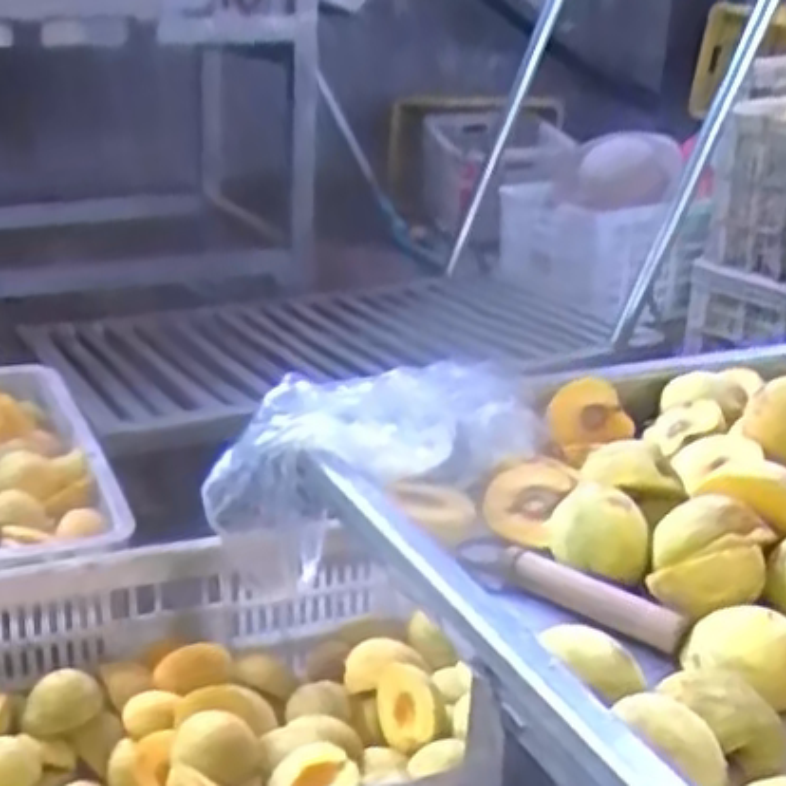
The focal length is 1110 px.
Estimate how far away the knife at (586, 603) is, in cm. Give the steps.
Edges: (466, 541), (682, 639)
Real span across the view ≈ 13.7 cm
Apparent span = √((682 − 466)² + (639 − 541)²) = 237 px
Distance from the camera = focal length × real span / apparent span = 1110 × 13.7 / 237 = 64.2 cm
